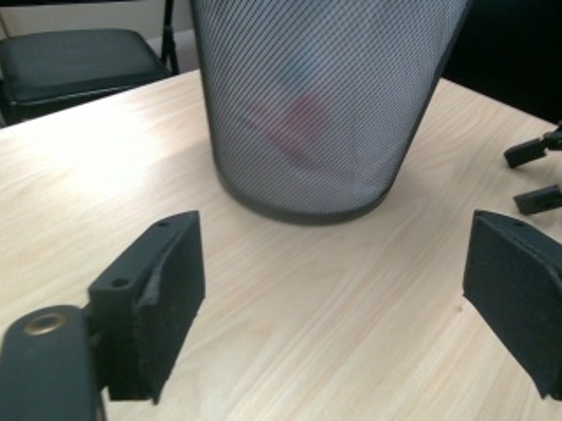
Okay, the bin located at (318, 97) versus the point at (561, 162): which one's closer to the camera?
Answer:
the bin located at (318, 97)
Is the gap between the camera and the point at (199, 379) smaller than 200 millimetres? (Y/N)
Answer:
N
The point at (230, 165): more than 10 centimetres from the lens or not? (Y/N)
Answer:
Y
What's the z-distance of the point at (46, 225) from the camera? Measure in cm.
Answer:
around 31.8 centimetres
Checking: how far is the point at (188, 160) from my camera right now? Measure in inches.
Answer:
around 15.5 inches
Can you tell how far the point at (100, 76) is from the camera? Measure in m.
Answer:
around 0.981 metres
